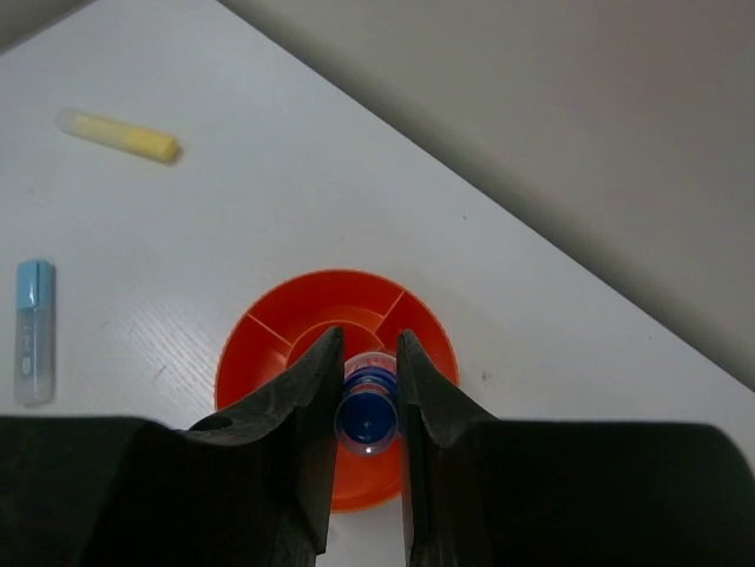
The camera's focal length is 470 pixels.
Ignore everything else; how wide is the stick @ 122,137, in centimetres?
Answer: Approximately 2.7 centimetres.
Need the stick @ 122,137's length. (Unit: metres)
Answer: Roughly 0.123 metres at its longest.
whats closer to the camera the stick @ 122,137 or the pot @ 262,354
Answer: The pot is in front.
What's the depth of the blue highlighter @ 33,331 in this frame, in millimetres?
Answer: 359 millimetres or so.
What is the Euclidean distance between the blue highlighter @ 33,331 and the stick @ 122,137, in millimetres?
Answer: About 190 millimetres apart.
